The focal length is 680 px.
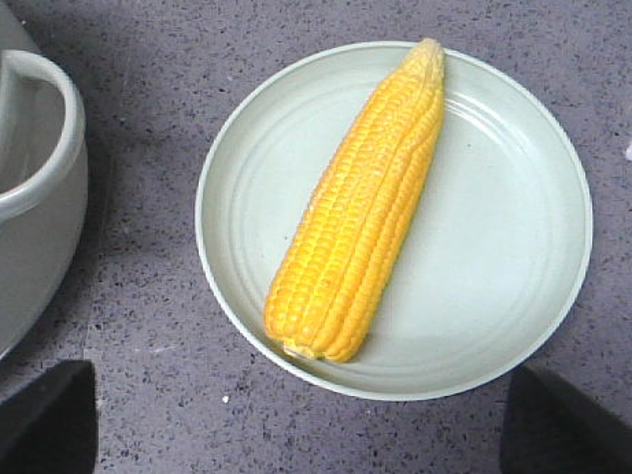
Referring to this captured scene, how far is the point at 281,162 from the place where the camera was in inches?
14.70

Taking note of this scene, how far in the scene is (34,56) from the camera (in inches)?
10.44

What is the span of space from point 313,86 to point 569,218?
0.498 feet

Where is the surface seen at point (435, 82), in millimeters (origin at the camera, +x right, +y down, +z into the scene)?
(60, -77, 345)

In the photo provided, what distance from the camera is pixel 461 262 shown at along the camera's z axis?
35.2 cm

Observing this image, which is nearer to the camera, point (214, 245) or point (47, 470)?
point (47, 470)

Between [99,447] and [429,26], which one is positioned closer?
[99,447]

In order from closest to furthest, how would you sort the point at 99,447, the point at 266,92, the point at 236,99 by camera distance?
the point at 99,447, the point at 266,92, the point at 236,99

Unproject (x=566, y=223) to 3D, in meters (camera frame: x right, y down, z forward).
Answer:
(0.124, -0.006, 0.342)

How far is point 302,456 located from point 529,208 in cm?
16.9

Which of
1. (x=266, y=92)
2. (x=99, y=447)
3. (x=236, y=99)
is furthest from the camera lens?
(x=236, y=99)

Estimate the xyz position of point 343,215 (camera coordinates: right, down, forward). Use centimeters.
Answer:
(1.3, -1.0, 31.2)

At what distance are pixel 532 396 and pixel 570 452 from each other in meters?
0.014

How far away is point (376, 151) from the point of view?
32.3 cm

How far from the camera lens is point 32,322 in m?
0.323

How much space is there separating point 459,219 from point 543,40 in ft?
0.440

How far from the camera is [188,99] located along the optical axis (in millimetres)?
409

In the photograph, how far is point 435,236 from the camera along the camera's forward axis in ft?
1.176

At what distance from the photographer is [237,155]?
0.364 metres

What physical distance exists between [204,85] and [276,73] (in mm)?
43

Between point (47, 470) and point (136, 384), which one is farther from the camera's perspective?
point (136, 384)

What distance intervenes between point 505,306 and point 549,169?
7.5cm

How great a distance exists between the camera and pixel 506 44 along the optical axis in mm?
412
